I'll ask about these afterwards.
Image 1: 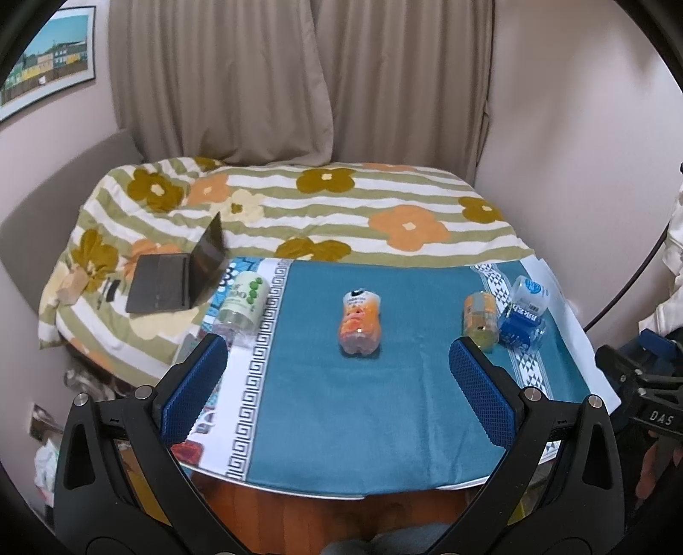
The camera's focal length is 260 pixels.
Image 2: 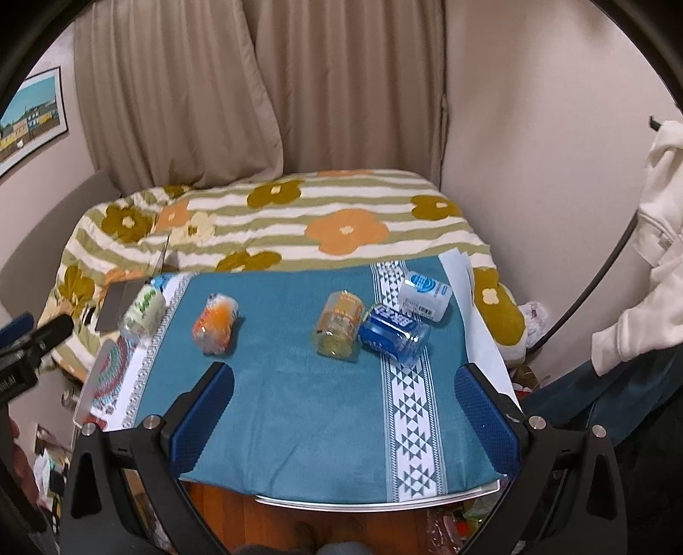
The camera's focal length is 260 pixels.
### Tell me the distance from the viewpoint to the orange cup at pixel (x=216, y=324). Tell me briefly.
It's about 359 mm away.

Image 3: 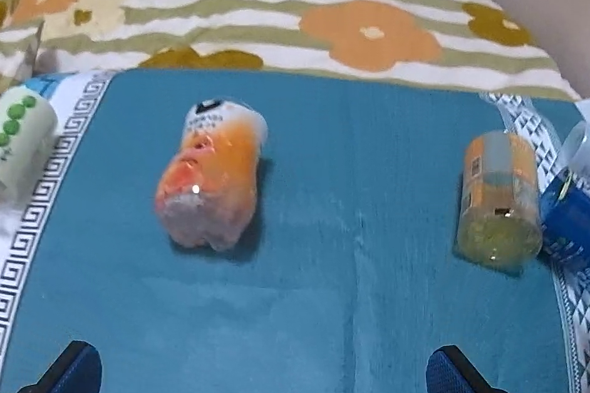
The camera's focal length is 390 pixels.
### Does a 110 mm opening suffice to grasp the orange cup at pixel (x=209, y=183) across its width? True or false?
true

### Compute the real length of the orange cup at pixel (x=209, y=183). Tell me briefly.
Roughly 95 mm.

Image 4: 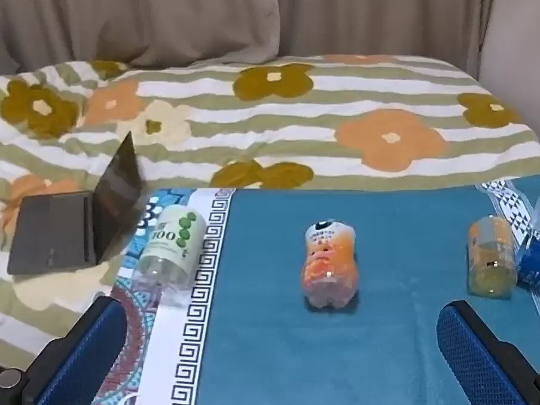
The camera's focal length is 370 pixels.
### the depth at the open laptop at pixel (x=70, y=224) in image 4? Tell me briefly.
Somewhere near 771 mm.

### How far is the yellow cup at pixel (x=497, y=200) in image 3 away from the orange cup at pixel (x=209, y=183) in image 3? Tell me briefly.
Roughly 171 mm in a straight line.

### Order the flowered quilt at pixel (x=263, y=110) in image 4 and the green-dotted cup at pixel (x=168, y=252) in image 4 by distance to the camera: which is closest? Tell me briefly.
The green-dotted cup.

